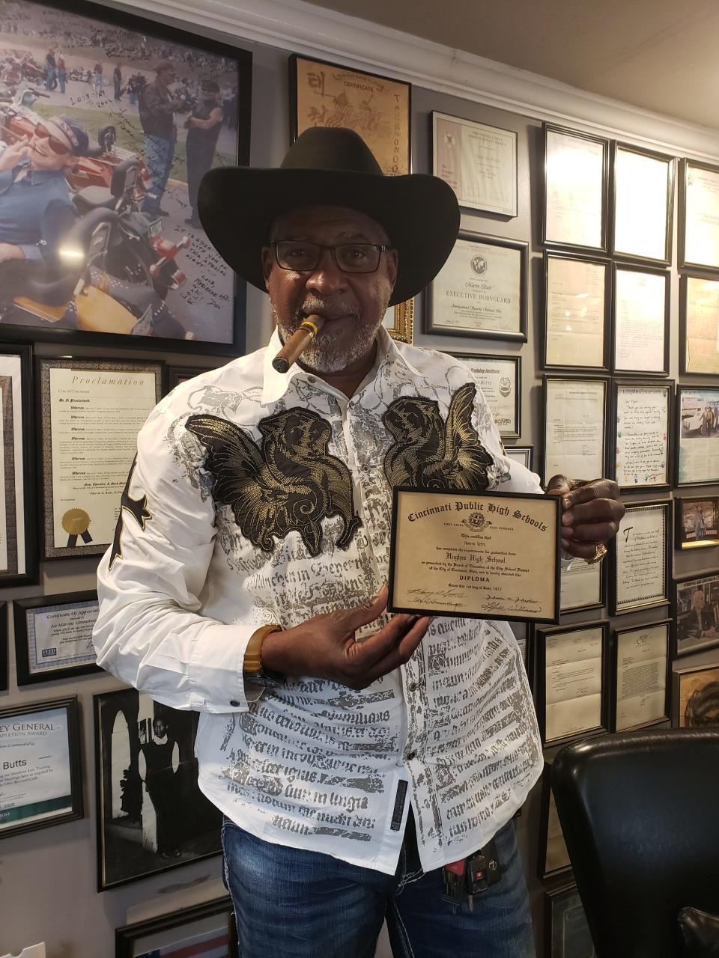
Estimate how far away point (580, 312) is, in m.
1.792
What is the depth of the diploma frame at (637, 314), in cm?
191.3
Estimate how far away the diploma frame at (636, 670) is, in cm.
191.5
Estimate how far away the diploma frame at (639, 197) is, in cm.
189.8
